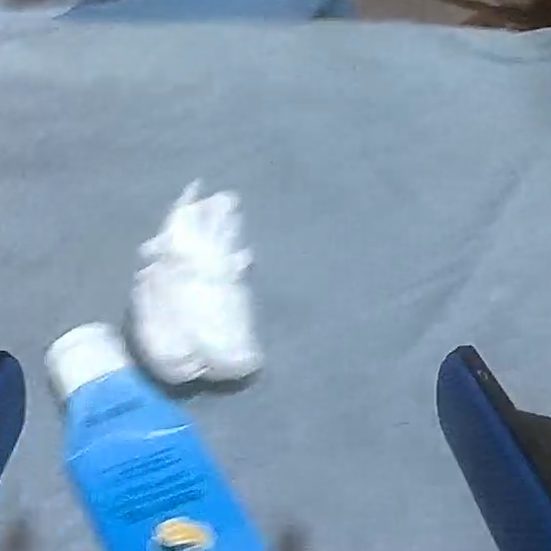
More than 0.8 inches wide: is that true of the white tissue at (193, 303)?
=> Yes.
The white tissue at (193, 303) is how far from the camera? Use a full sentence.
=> From the lens, the white tissue at (193, 303) is about 219 millimetres away.
